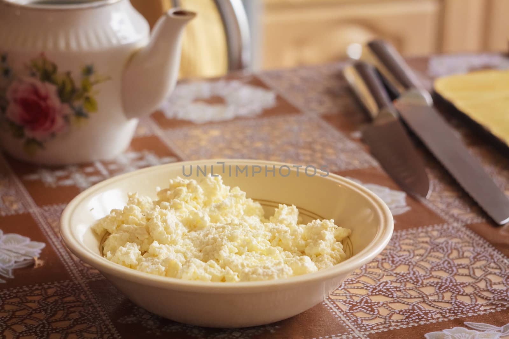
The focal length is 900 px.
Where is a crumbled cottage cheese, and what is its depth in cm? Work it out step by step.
Location: (217, 234)
Opposite edges: (93, 227), (341, 247)
Apparent size = √((341 - 93)² + (247 - 227)²) = 249 px
Physical size ≈ 13.9 cm
Depth = focal length · physical size / apparent size = 900 · 13.9 / 249 = 50.2 cm
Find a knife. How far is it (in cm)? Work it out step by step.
Location: (386, 132)
Opposite edges: (354, 63), (420, 195)
Apparent size = √((420 - 354)² + (195 - 63)²) = 148 px
Physical size ≈ 11.7 cm
Depth = focal length · physical size / apparent size = 900 · 11.7 / 148 = 71.1 cm
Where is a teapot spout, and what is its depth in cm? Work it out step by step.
Location: (154, 65)
Opposite edges: (129, 117), (180, 10)
Apparent size = √((180 - 129)² + (117 - 10)²) = 119 px
Physical size ≈ 8.9 cm
Depth = focal length · physical size / apparent size = 900 · 8.9 / 119 = 67.3 cm
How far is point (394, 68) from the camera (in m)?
0.780
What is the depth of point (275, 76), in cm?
87.4
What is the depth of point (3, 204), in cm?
62.3
